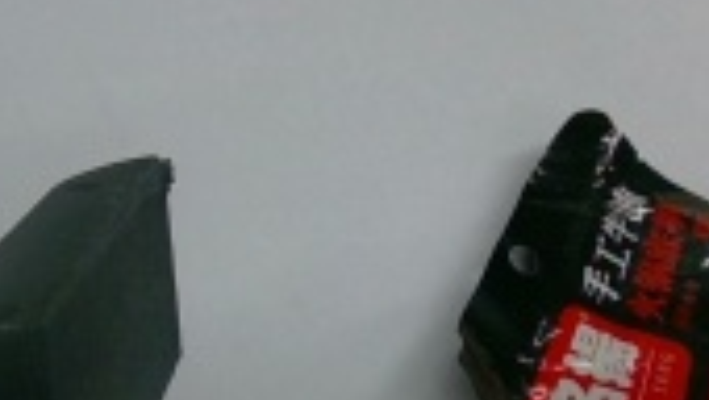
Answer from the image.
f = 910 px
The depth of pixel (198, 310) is 21.1 cm.
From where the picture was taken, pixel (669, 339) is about 21.1 cm away.
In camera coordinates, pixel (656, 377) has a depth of 20.1 cm.
